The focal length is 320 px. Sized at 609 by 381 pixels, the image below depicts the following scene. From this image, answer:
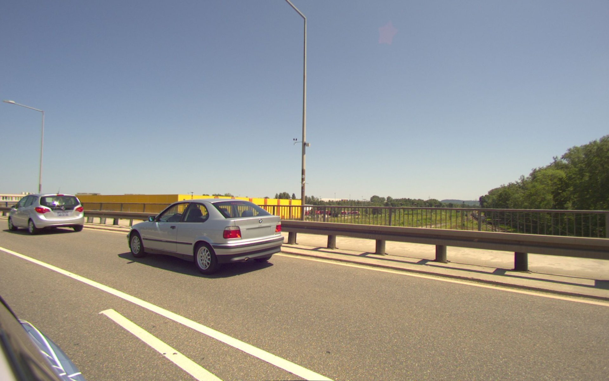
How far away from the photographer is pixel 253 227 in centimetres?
513

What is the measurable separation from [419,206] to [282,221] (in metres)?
5.22

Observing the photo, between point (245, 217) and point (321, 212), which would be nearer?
point (245, 217)

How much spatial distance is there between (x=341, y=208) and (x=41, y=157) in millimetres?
28007

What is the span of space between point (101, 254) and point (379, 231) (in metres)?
7.00

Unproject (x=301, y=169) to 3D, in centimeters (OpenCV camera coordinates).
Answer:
(8, -77, 1240)

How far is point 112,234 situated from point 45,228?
7.29 ft

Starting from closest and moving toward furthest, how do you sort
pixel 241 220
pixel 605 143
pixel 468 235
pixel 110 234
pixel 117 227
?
1. pixel 241 220
2. pixel 468 235
3. pixel 110 234
4. pixel 117 227
5. pixel 605 143

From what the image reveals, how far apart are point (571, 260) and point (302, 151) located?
8.61 metres

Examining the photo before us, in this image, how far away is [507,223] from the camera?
794cm

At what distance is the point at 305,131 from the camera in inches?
492

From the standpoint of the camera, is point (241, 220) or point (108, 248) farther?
point (108, 248)

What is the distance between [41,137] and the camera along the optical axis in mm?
26595

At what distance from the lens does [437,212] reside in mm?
9050

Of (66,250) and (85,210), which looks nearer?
(66,250)

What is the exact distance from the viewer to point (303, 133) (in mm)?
12523

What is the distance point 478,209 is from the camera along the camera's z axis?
833cm

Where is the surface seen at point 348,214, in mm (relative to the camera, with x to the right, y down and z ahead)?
(1659, 828, 10781)

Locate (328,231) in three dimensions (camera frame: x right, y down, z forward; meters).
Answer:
(0.70, 1.00, 7.79)

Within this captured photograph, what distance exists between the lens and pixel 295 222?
233 inches

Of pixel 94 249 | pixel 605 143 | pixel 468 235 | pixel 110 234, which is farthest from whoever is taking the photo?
pixel 605 143

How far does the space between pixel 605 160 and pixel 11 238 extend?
286ft

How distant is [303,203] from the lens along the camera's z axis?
1231 cm
